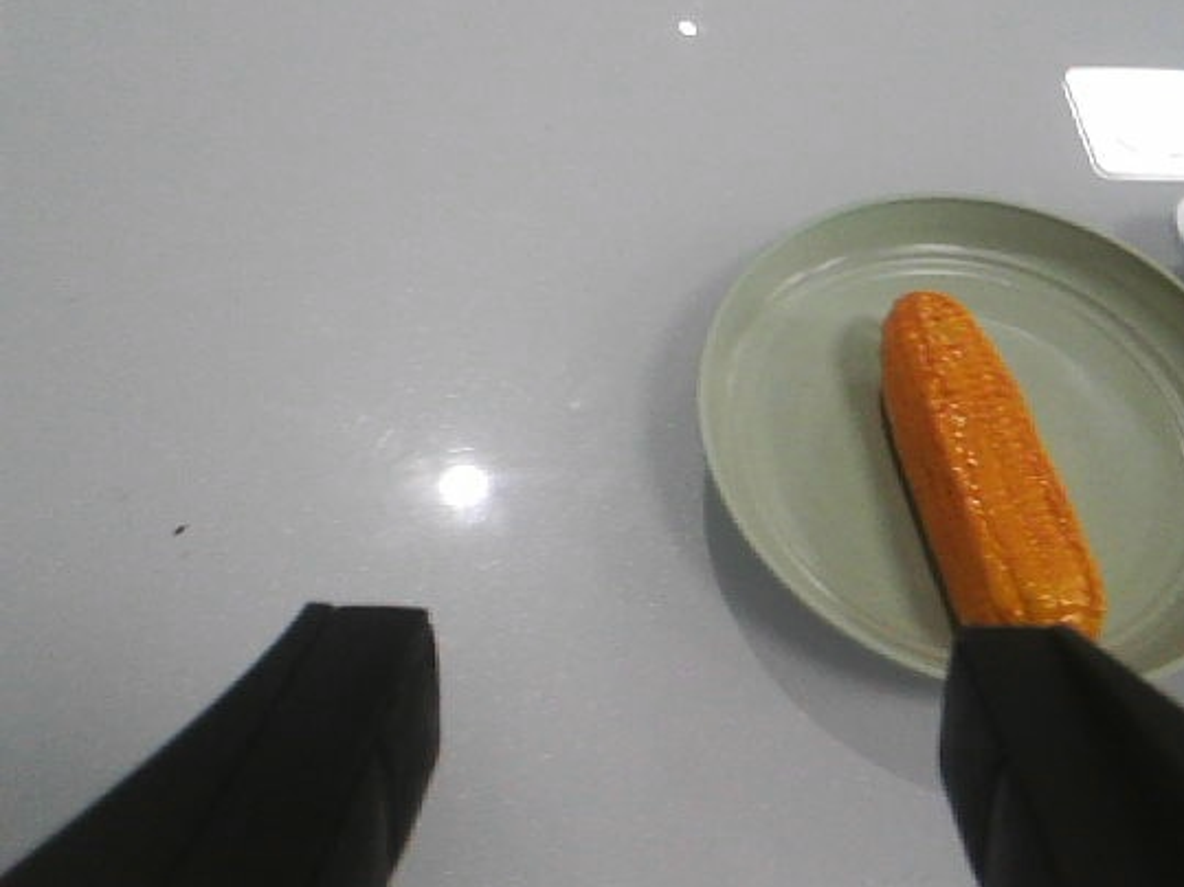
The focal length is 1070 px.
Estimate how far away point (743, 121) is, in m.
0.458
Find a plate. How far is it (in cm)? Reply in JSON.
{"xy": [1149, 402], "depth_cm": 38.7}
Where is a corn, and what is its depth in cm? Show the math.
Pixel: (993, 508)
Endpoints: (912, 497), (1044, 449)
Span in pixels = √((1044 − 912)² + (497 − 449)²) = 140 px
Actual span ≈ 4.3 cm
Depth = focal length × actual span ÷ span in pixels = 1070 × 4.3 ÷ 140 = 32.9 cm
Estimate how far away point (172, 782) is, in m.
0.083
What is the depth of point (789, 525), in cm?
34.9
